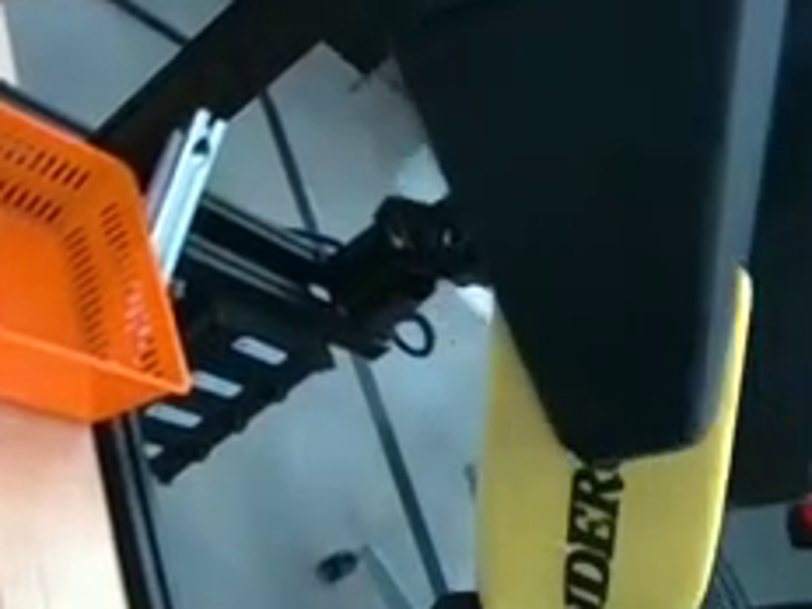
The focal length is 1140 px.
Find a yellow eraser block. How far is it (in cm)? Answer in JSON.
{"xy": [600, 530], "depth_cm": 9.6}
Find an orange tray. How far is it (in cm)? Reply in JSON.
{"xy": [85, 246], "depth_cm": 61.3}
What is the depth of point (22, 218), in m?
0.61
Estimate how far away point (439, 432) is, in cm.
289.1
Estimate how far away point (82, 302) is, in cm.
60.5
